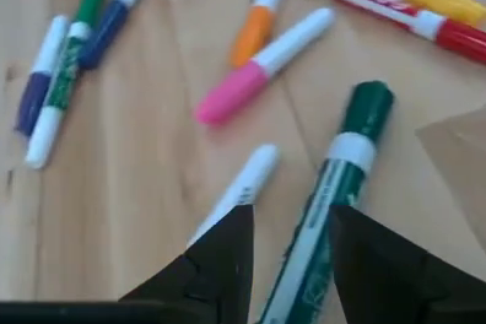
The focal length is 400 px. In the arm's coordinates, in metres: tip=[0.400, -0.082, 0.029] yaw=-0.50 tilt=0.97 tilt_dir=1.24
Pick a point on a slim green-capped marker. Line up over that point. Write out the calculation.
Slim green-capped marker: at (335, 195)
Going straight down, the gripper lands at: (307, 254)
Gap right in the image: about 0.011 m
Gap up in the image: about 0.019 m
Image right, in the arm's axes = (cos(yaw), sin(yaw)) = (cos(-0.50), sin(-0.50)) = (0.878, -0.479)
Image up, in the arm's axes = (-sin(yaw), cos(yaw)) = (0.479, 0.878)
Move = gap right * image right + gap up * image up = 0.011 * (0.878, -0.479) + 0.019 * (0.479, 0.878) = (0.019, 0.011) m
Goal = tip + move = (0.400, -0.082) + (0.019, 0.011) = (0.419, -0.071) m
Distance to move = sqrt(0.019^2 + 0.011^2) = 0.022 m
Lined up already (within 0.02 m)? 0.022 >= 0.02, so no
